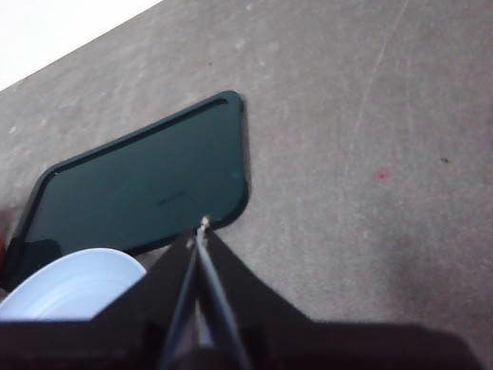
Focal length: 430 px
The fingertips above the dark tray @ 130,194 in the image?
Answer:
No.
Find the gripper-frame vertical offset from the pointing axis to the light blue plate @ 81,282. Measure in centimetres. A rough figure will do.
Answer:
It's 15 centimetres down in the gripper's frame.
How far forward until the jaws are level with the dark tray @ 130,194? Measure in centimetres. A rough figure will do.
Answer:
About 26 centimetres.
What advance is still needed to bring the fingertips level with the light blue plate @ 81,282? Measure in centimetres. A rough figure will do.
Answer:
Estimated 18 centimetres.
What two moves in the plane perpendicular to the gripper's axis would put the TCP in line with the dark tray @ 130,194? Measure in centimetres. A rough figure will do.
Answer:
Move 6 centimetres to the left and 11 centimetres down.
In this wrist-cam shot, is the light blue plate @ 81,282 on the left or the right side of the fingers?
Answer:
I'd say left.
